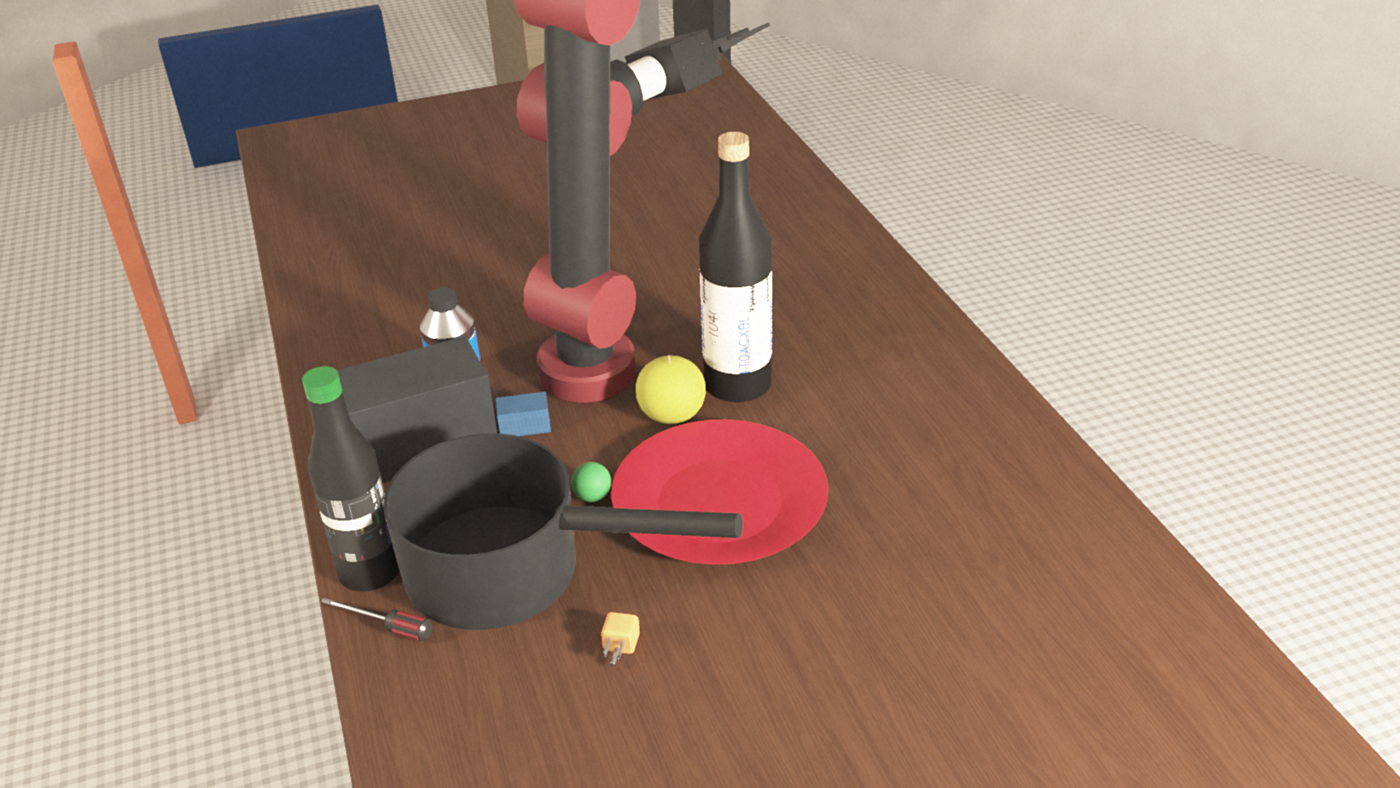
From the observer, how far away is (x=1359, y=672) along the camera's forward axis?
2149 mm

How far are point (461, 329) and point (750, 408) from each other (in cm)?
32.6

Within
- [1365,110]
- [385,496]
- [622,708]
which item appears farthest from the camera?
[1365,110]

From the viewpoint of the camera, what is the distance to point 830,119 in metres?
3.793

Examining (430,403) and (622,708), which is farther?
(430,403)

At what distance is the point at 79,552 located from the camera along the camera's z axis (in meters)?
2.465

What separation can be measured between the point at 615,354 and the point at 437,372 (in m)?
0.215

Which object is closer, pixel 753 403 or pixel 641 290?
pixel 753 403

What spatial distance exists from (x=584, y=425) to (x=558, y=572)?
25.5cm

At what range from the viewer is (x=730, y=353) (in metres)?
1.424

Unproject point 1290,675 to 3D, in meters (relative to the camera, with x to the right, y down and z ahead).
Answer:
(0.507, 0.242, 1.138)

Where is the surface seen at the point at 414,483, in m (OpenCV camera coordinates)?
(-0.273, 0.085, 1.266)

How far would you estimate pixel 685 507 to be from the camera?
1325mm

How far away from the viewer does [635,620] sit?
117.9 cm

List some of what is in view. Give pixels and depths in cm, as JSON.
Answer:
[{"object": "ball", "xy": [590, 481], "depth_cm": 131.6}]

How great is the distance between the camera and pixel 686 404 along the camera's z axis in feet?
4.593

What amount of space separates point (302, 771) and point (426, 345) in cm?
93.8

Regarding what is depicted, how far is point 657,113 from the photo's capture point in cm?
204.4
